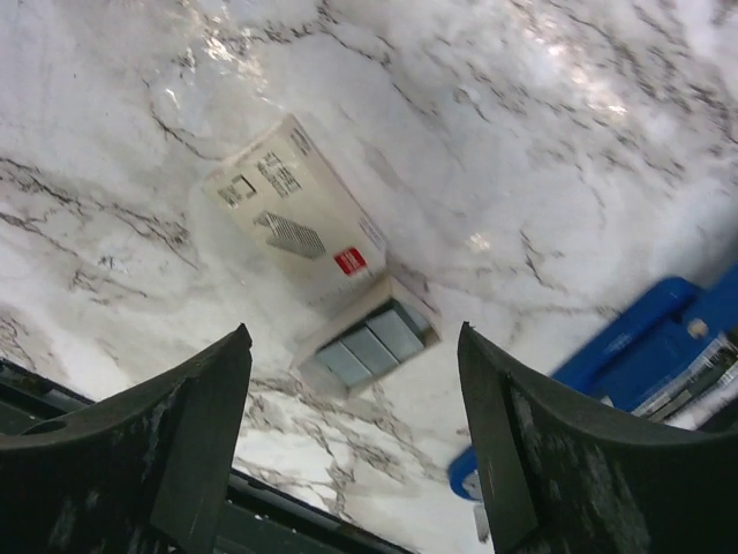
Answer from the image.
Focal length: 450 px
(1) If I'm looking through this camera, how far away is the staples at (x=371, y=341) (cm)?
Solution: Looks like 17.0 centimetres.
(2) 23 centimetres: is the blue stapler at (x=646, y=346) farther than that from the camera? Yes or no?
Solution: No
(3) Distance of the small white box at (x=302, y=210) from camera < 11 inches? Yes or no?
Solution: Yes
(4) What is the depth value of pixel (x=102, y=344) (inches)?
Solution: Roughly 7.7 inches.
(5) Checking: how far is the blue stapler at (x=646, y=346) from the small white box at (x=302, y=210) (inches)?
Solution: They're about 5.3 inches apart.
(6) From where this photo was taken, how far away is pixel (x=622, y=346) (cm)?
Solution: About 17.2 centimetres.
